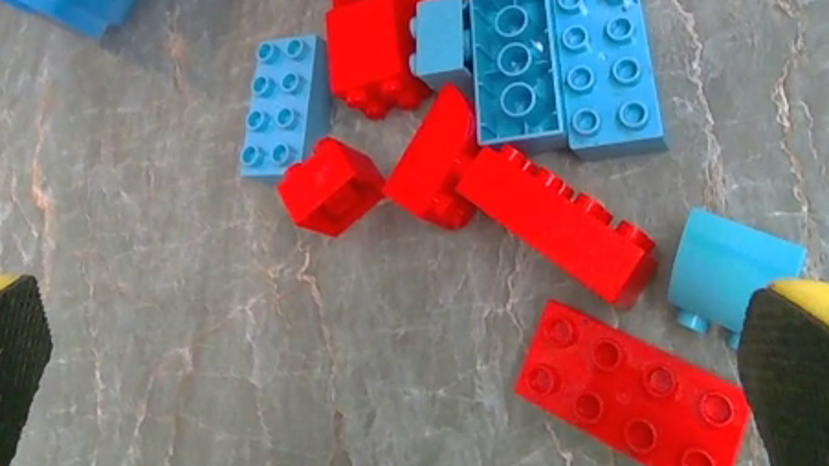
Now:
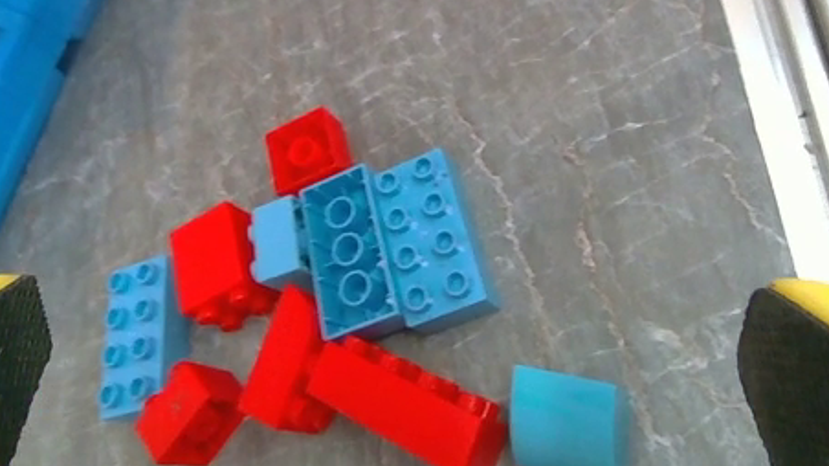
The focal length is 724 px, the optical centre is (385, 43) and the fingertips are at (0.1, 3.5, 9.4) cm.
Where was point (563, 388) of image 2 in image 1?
[742, 238]
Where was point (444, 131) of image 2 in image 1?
out of view
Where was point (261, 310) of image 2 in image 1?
[408, 105]
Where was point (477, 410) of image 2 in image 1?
[639, 241]
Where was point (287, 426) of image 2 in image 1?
[430, 218]
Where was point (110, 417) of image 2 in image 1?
[250, 175]
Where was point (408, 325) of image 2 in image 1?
[570, 146]
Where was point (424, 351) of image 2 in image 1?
[577, 175]
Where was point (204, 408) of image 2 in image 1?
[346, 185]
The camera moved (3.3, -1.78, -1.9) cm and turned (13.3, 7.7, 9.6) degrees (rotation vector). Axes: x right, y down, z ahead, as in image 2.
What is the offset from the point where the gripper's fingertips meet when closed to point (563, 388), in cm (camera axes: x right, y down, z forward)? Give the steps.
Match in image 1: (742, 238)
Lens distortion: small
Corrected for the turn = (742, 238) rotated by (-13.3, -7.7, -9.6) degrees = (693, 356)
Disparity in x = 693 - 563 = 130 px
Pixels from centre = 693 - 385 = 308 px
Depth = (focal length × move right - pixels from centre × move ahead) / disparity = (724 × 3.3 - 308 × (-1.9)) / 130 = (2389.2 - (-585.2)) / 130 = 2974.4 / 130 = 22.9 cm
Right of the camera = (x - centre x) × depth / focal length = (563 - 385) × 22.9 / 724 = 5.6 cm
Down from the camera = (y - centre y) × depth / focal length = (388 - 43) × 22.9 / 724 = 10.9 cm
Offset = (right, down, depth) - fingertips = (5.6, 10.9, 22.9) - (0.1, 3.5, 9.4) = (5.5, 7.4, 13.5) cm
Between the fingers? no
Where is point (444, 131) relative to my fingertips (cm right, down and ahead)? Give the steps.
Match in image 1: out of view, so can't triangulate
Depth by eye ≈ 31.9 cm
Right of the camera = (x - centre x) × depth / focal length = (444 - 385) × 31.9 / 724 = 2.6 cm
Down from the camera = (y - centre y) × depth / focal length = (131 - 43) × 31.9 / 724 = 3.9 cm
Offset = (right, down, depth) - fingertips = (2.6, 3.9, 31.9) - (0.1, 3.5, 9.4) = (2.5, 0.4, 22.5) cm
Between the fingers? no
